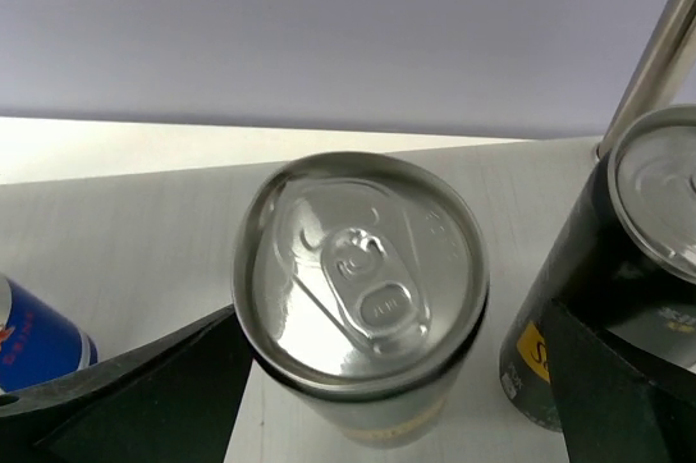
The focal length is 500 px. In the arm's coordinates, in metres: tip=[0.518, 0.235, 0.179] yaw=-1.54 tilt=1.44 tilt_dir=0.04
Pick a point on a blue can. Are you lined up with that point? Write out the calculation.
Blue can: at (35, 334)
Going straight down, the gripper lands at: (398, 315)
Gap right in the picture: about -0.148 m
Gap up in the picture: about 0.014 m (as if seen from straight overhead; perspective puts the point's pixel below the landing spot)
Picture right, in the arm's axes = (cos(yaw), sin(yaw)) = (cos(-1.54), sin(-1.54)) = (0.031, -1.000)
Picture up, in the arm's axes = (-sin(yaw), cos(yaw)) = (1.000, 0.031)
Move = gap right * picture right + gap up * picture up = -0.148 * (0.031, -1.000) + 0.014 * (1.000, 0.031) = (0.009, 0.148) m
New position = tip + move = (0.518, 0.235) + (0.009, 0.148) = (0.527, 0.383) m
Distance to move = sqrt(0.009^2 + 0.148^2) = 0.148 m
Lined up (within 0.02 m)? 0.148 >= 0.02, so no
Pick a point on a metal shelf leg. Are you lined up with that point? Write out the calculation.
Metal shelf leg: at (674, 39)
Going straight down, the gripper lands at: (398, 315)
Gap right in the picture: about 0.125 m
Gap up in the picture: about 0.147 m
Picture right, in the arm's axes = (cos(yaw), sin(yaw)) = (cos(-1.54), sin(-1.54)) = (0.031, -1.000)
Picture up, in the arm's axes = (-sin(yaw), cos(yaw)) = (1.000, 0.031)
Move = gap right * picture right + gap up * picture up = 0.125 * (0.031, -1.000) + 0.147 * (1.000, 0.031) = (0.151, -0.120) m
New position = tip + move = (0.518, 0.235) + (0.151, -0.120) = (0.669, 0.115) m
Distance to move = sqrt(0.151^2 + (-0.120)^2) = 0.193 m
Lined up (within 0.02 m)? 0.193 >= 0.02, so no
